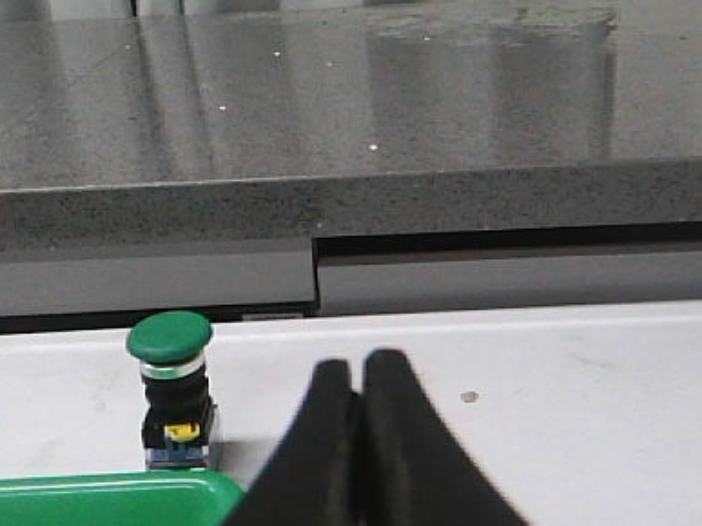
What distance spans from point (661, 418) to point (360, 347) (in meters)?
0.171

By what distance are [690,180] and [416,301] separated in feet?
0.591

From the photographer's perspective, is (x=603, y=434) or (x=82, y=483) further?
(x=603, y=434)

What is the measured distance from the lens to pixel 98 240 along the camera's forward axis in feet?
1.767

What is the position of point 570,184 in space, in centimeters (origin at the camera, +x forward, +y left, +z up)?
(52.0, -12.8, 4.6)

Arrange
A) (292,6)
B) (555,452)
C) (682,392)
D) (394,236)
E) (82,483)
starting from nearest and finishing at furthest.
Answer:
(82,483) < (555,452) < (682,392) < (394,236) < (292,6)

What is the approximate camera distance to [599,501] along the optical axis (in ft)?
1.345

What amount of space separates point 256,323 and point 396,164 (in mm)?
135

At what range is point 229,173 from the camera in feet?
1.759

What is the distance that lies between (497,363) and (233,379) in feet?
0.491

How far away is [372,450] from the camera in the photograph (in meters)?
0.090

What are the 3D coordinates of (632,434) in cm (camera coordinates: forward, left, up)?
(45.0, -13.8, -8.3)

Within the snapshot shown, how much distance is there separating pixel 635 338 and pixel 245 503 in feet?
1.579

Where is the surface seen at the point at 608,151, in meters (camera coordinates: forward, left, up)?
(0.536, -0.155, 0.067)

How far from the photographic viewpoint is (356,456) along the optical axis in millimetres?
90

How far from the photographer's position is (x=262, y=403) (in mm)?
492

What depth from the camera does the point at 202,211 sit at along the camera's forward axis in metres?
0.530

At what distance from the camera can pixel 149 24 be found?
1040mm

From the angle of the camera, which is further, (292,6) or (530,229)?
(292,6)

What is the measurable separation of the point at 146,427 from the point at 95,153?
0.239 metres

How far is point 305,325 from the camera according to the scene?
1.843 ft

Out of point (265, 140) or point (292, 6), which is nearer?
point (265, 140)

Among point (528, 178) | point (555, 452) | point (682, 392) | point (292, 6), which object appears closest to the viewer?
point (555, 452)
